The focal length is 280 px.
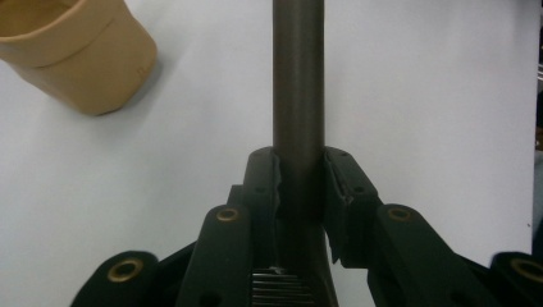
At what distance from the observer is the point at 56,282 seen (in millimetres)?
161

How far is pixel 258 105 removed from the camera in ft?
0.708

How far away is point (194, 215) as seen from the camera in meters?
0.181

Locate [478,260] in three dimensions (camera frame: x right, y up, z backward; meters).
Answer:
(0.137, -0.071, -0.183)

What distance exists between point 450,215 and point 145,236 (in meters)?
0.205

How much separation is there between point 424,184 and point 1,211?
0.282 meters

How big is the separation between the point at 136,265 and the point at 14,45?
14.2cm

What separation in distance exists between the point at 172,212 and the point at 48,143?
0.336 feet

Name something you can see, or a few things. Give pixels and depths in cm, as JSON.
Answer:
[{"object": "tan ceramic cup", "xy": [77, 54], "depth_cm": 15.2}, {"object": "dark cylindrical pen", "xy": [297, 77], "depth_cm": 7.8}]

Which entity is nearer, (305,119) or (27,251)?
(305,119)

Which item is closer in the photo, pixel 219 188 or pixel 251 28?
pixel 219 188

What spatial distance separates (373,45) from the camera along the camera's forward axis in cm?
24.7

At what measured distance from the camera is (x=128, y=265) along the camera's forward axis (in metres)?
0.060

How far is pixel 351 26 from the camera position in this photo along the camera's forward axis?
0.254 meters

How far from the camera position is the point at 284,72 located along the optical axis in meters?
0.079

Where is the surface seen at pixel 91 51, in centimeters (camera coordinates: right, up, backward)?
(-10.3, 5.8, -15.8)

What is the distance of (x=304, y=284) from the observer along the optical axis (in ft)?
0.267
